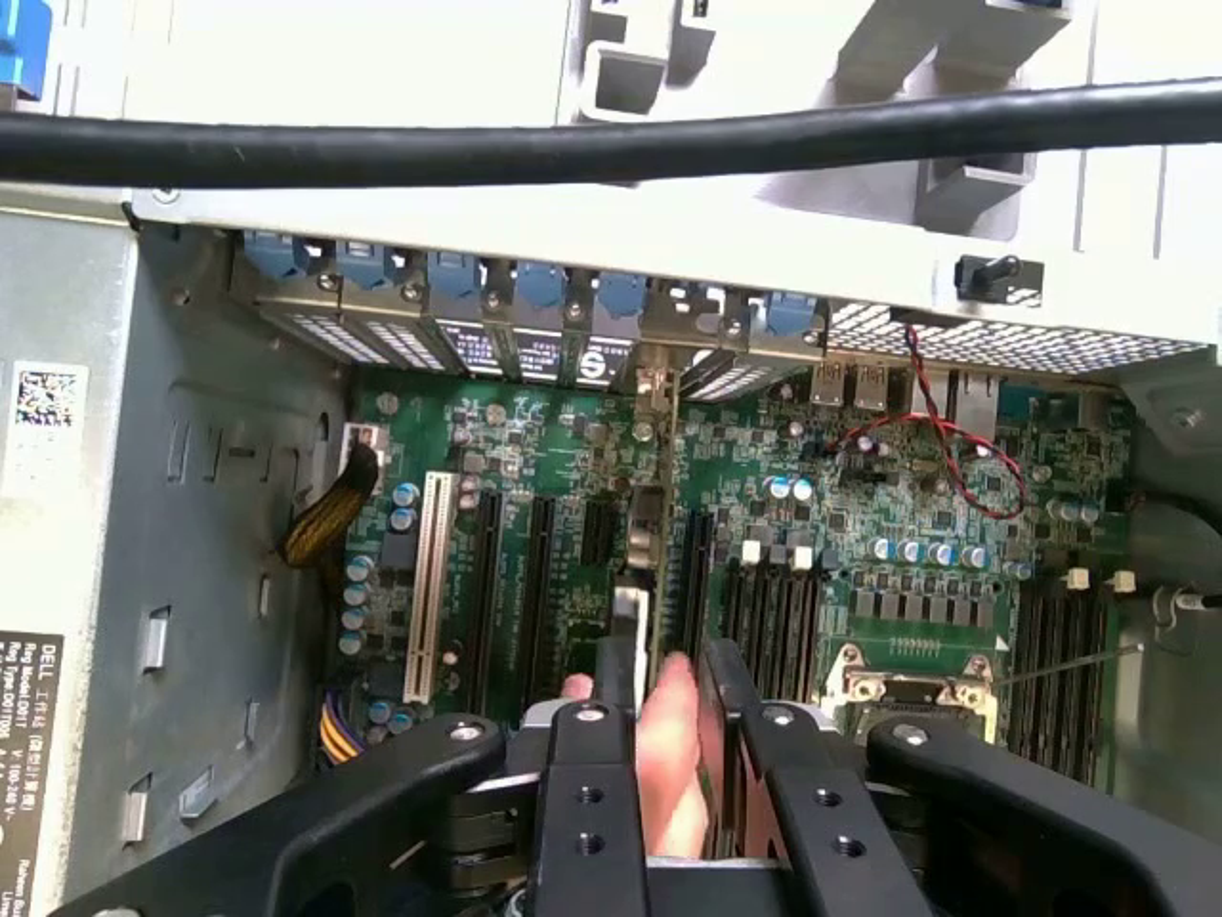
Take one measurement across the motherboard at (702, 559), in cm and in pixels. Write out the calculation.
Real size: about 31.8 cm
Edge pixels: (346, 553), (1120, 568)
Size in the image = sqrt((1120 - 346)^2 + (568 - 553)^2) = 774 px
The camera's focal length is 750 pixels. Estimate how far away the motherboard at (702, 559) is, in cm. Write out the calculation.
Depth = focal length * real size / size in the image = 750 * 31.8 / 774 = 30.8 cm
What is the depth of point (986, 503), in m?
0.31
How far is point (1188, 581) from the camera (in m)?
0.29
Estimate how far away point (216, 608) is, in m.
0.20
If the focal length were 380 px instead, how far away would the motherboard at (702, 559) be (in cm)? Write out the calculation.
Depth = focal length * real size / size in the image = 380 * 31.8 / 774 = 15.6 cm
